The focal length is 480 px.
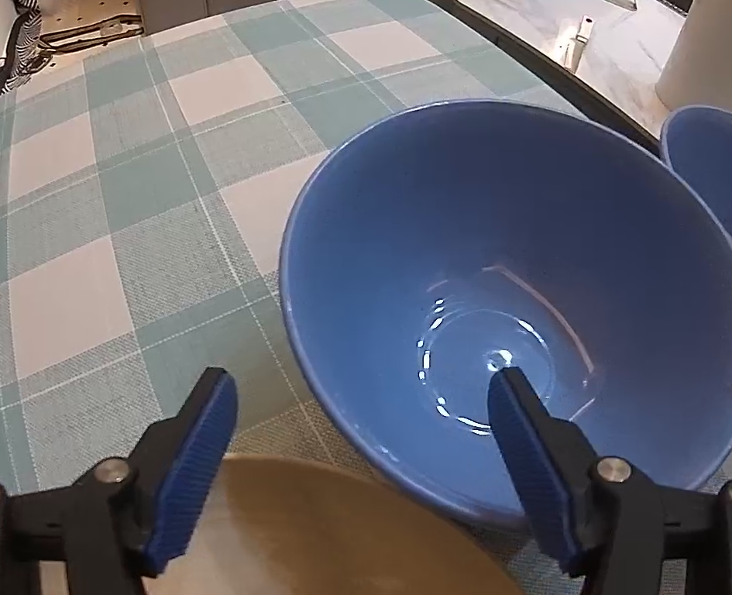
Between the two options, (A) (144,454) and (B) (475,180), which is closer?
(A) (144,454)

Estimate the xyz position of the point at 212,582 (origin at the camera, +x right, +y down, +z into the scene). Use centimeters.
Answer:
(-5.9, 11.3, 15.5)

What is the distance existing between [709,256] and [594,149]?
6.9 cm

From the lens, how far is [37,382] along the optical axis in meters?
0.202

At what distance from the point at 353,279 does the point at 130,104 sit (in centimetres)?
28.1

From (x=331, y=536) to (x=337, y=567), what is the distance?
0.045ft

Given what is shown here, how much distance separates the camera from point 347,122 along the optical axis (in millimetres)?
316

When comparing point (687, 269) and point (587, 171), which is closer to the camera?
point (687, 269)

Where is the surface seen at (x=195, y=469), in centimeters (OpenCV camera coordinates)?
(-3.5, 3.6, 8.9)

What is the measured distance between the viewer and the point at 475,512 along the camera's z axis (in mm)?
104

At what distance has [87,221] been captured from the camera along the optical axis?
0.260 meters

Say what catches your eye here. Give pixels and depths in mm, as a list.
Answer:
- white kettle [731,46]: 385 mm
- large bowl [522,294]: 214 mm
- white side table [615,46]: 598 mm
- checked tablecloth [57,201]: 268 mm

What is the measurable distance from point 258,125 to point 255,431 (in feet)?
0.699

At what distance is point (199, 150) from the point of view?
0.973ft

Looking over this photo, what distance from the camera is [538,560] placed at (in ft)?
0.567

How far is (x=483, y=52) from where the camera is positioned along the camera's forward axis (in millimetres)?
381

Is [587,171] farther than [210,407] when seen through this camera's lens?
Yes

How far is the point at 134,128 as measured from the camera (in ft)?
1.014
